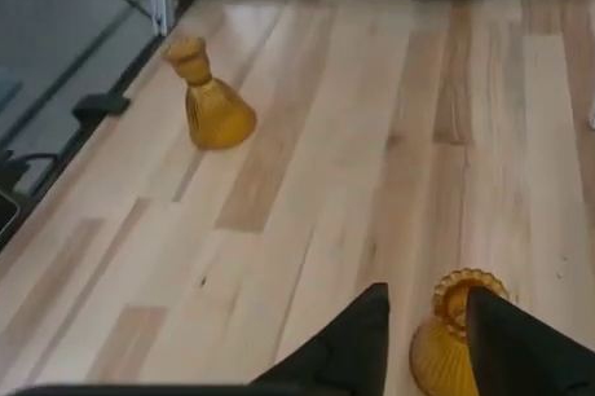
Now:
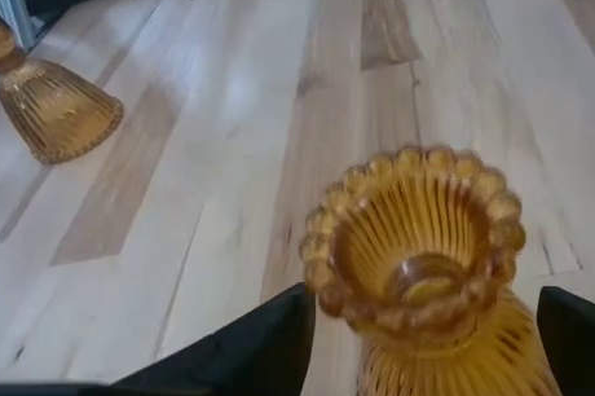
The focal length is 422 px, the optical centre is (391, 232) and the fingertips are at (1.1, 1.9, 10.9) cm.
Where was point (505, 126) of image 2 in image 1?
[515, 215]
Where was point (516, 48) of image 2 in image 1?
[536, 158]
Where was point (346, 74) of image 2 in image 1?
[421, 141]
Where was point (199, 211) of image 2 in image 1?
[316, 216]
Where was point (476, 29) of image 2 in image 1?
[514, 133]
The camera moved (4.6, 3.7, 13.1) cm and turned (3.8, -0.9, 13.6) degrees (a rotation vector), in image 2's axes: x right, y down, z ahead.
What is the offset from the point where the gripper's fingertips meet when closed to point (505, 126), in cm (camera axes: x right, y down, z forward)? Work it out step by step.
Match in image 1: (515, 215)
Lens distortion: small
Without the rotation = (515, 215) rotated by (-3.8, 0.9, -13.6) degrees = (518, 213)
Disparity in y = 213 - 126 = 87 px
Pixels from centre = 213 - 232 = -19 px
Depth = (focal length × move down - pixels from centre × move ahead) / disparity = (422 × 3.7 - (-19) × 13.1) / 87 = (1561.4 - (-248.9)) / 87 = 1810.3 / 87 = 20.8 cm
Right of the camera = (x - centre x) × depth / focal length = (505 - 391) × 20.8 / 422 = 5.6 cm
Down from the camera = (y - centre y) × depth / focal length = (126 - 232) × 20.8 / 422 = -5.2 cm
From the fingertips = (right, down, depth) - fingertips = (5.6, -5.2, 20.8) - (1.1, 1.9, 10.9) = (4.5, -7.1, 9.9) cm
Between the fingers? no
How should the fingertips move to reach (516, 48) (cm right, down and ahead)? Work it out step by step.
Match in image 1: (536, 158)
Lens distortion: small
Without the rotation = (536, 158) rotated by (-3.8, 0.9, -13.6) degrees = (524, 154)
Disparity in y = 154 - 48 = 106 px
Pixels from centre = 154 - 232 = -78 px
Depth = (focal length × move down - pixels from centre × move ahead) / disparity = (422 × 3.7 - (-78) × 13.1) / 106 = (1561.4 - (-1021.8)) / 106 = 2583.2 / 106 = 24.4 cm
Right of the camera = (x - centre x) × depth / focal length = (516 - 391) × 24.4 / 422 = 7.2 cm
Down from the camera = (y - centre y) × depth / focal length = (48 - 232) × 24.4 / 422 = -10.6 cm
From the fingertips = (right, down, depth) - fingertips = (7.2, -10.6, 24.4) - (1.1, 1.9, 10.9) = (6.1, -12.5, 13.5) cm
Between the fingers? no
